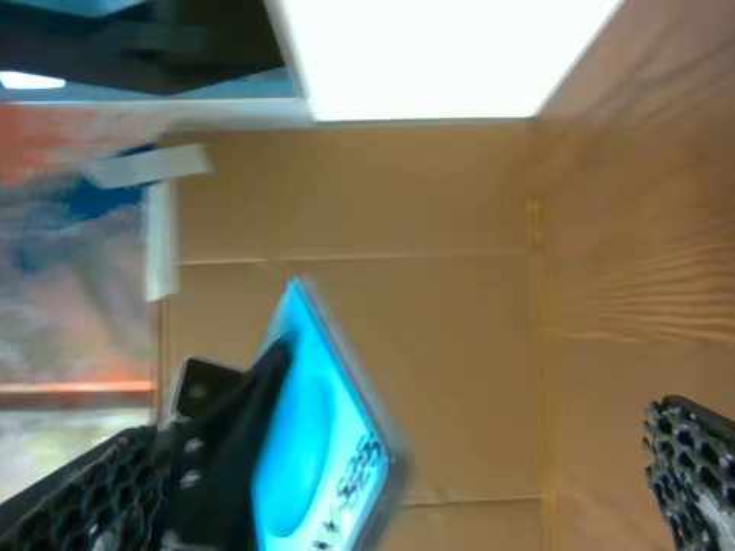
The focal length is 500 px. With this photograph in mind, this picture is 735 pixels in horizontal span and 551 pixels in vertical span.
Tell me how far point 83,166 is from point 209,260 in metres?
0.254

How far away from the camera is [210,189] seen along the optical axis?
2.592 feet

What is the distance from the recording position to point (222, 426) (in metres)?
0.217

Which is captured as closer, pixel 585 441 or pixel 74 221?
pixel 585 441

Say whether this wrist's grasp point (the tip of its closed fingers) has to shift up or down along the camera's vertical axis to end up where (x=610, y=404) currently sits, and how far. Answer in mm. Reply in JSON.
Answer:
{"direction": "down", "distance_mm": 110}

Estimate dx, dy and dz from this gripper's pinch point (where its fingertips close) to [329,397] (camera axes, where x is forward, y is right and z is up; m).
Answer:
(0.067, -0.015, -0.005)

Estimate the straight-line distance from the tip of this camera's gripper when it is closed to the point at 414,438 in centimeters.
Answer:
69.7

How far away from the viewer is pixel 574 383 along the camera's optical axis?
25.18 inches

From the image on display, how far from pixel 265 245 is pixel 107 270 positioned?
0.811 ft

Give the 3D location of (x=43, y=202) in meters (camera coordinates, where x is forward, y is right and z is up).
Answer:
(0.793, -0.507, 0.114)

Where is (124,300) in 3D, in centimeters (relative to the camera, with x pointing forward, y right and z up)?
(77.9, -37.4, -3.9)

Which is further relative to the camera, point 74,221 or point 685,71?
point 74,221

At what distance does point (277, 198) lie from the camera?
30.96 inches

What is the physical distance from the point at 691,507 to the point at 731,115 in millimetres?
377

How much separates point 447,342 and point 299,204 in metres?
0.316

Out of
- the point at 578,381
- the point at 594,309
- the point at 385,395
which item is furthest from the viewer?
the point at 385,395

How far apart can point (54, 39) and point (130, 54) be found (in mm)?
102

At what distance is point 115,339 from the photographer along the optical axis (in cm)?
77.5

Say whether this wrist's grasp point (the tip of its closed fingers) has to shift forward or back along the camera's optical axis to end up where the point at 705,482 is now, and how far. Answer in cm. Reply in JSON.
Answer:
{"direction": "back", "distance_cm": 2.5}

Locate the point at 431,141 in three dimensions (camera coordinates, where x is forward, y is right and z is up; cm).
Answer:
(78.8, 10.2, 21.3)

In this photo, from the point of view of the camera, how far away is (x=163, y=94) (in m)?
0.794

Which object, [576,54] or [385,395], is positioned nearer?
[576,54]

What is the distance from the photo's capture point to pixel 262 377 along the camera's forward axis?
0.666 ft

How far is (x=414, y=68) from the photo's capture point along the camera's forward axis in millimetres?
642

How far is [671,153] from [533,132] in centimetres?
37.5

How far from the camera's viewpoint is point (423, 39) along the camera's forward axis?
57.3cm

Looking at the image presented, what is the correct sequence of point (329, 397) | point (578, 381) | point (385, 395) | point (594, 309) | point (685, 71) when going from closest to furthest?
1. point (329, 397)
2. point (685, 71)
3. point (594, 309)
4. point (578, 381)
5. point (385, 395)
